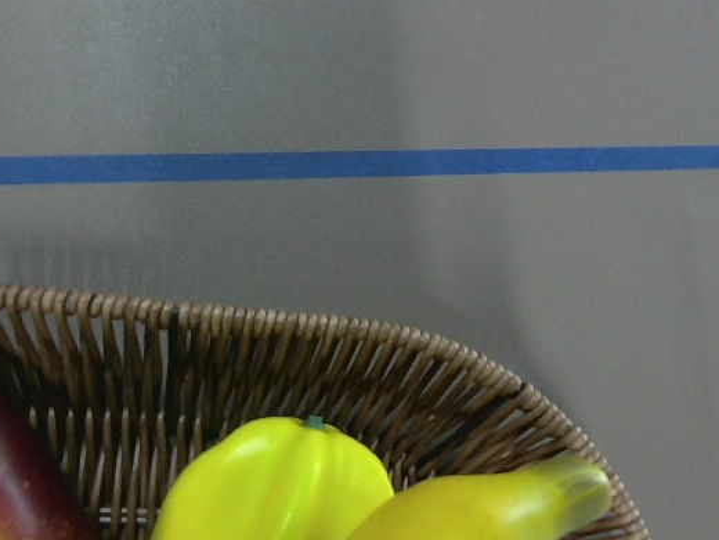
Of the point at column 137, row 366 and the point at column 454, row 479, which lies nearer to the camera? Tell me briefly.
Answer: The point at column 454, row 479 is the nearer one.
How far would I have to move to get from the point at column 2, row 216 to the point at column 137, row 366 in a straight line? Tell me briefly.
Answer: ~78 millimeters
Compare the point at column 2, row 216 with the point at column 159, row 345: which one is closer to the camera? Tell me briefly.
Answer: It looks like the point at column 159, row 345 is nearer.
